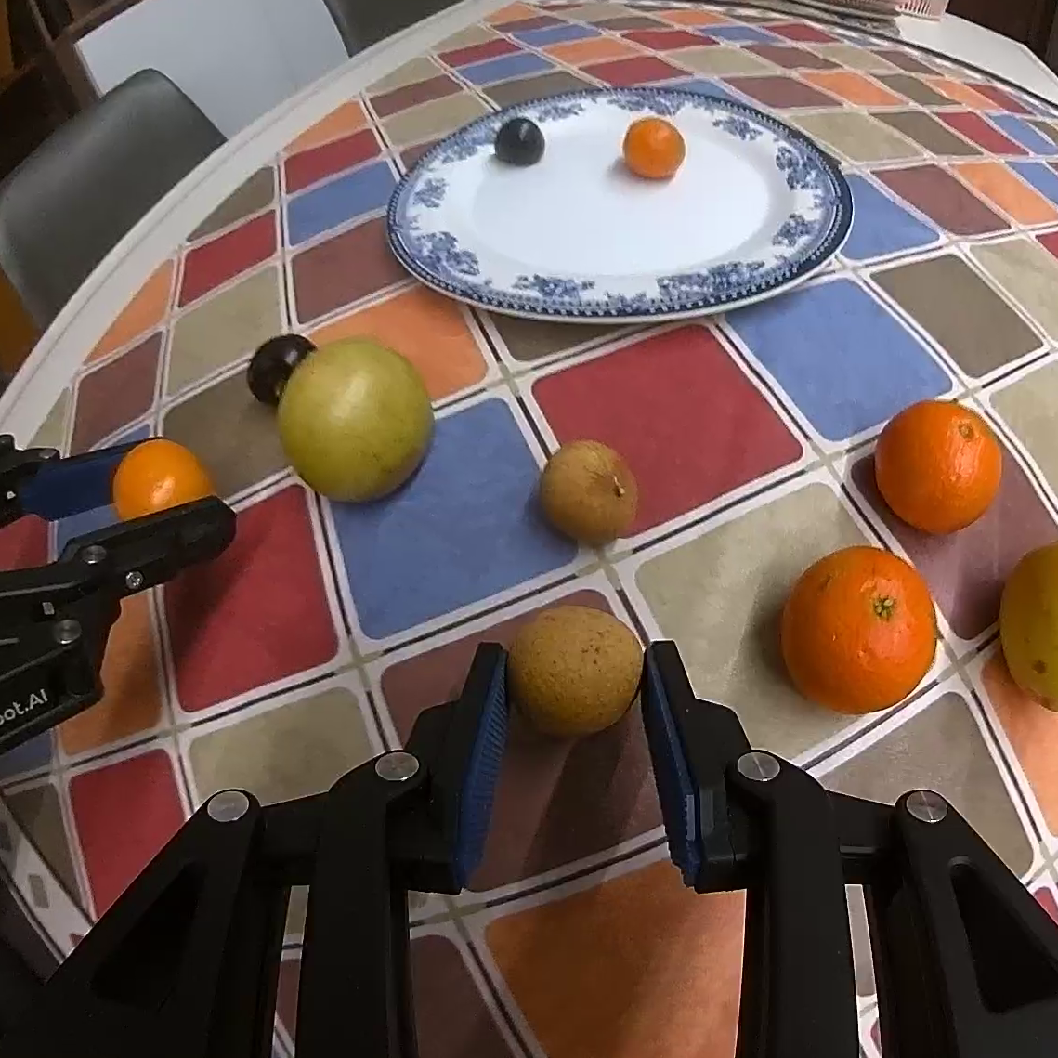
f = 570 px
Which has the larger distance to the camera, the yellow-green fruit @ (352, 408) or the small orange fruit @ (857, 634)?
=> I think the yellow-green fruit.
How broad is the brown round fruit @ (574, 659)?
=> Looks like 26 mm.
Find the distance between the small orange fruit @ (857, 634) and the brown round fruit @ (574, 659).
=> About 63 mm.
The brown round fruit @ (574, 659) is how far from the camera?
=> Somewhere near 106 mm.
